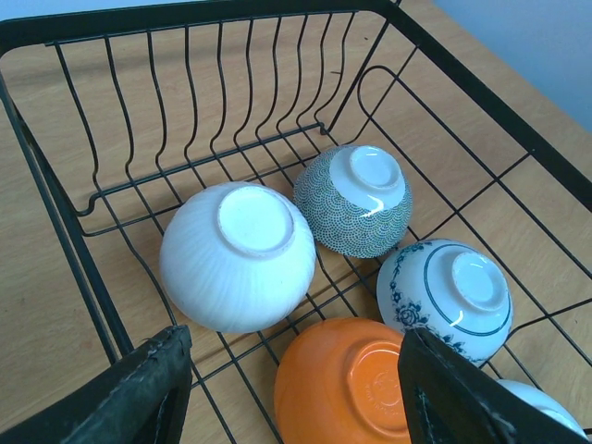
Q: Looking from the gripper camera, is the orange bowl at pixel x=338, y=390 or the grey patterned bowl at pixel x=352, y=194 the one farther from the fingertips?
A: the grey patterned bowl
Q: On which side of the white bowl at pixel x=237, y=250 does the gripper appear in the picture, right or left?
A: right
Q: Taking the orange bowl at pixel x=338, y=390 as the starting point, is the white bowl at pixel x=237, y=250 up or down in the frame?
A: up
